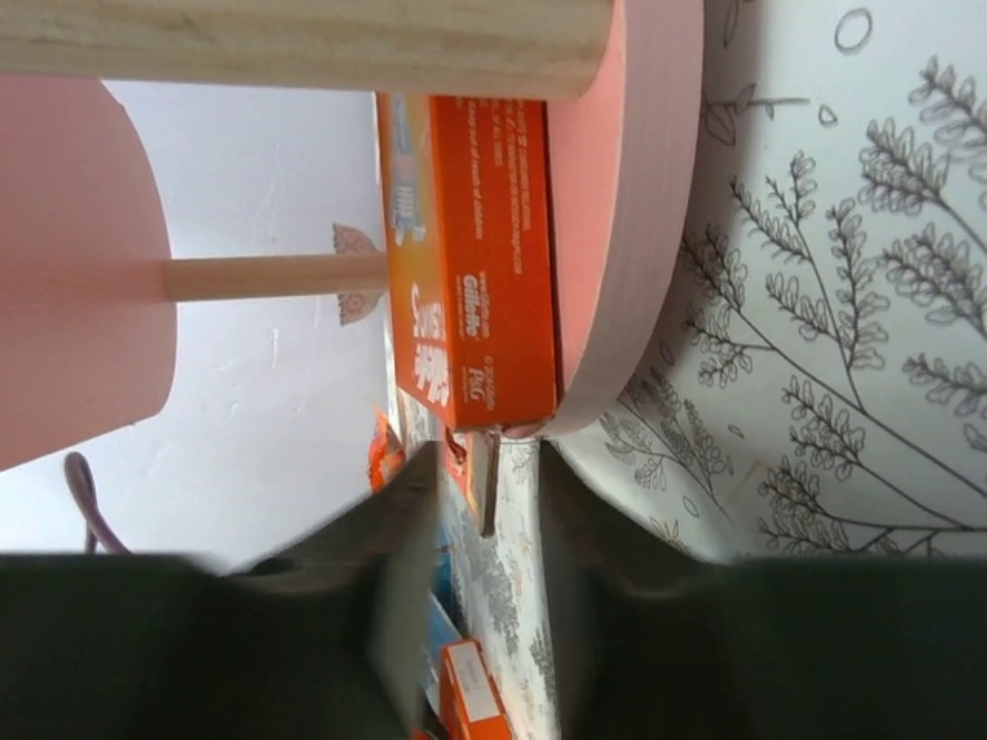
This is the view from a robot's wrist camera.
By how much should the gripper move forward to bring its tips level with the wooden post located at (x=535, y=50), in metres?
0.027

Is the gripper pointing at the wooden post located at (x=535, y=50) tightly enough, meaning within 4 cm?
Nope.

